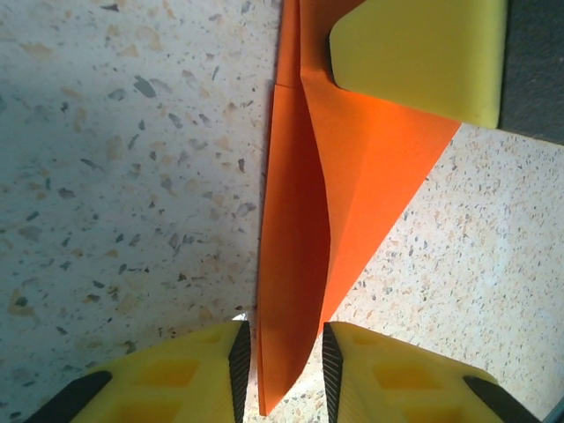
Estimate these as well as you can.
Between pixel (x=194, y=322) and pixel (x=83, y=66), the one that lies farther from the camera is pixel (x=194, y=322).
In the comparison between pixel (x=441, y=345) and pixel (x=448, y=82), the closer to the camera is pixel (x=448, y=82).
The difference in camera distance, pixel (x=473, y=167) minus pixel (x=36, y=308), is 87 mm.
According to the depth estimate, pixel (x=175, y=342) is 75 mm from the camera.
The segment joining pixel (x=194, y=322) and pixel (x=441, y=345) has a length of 133 mm.
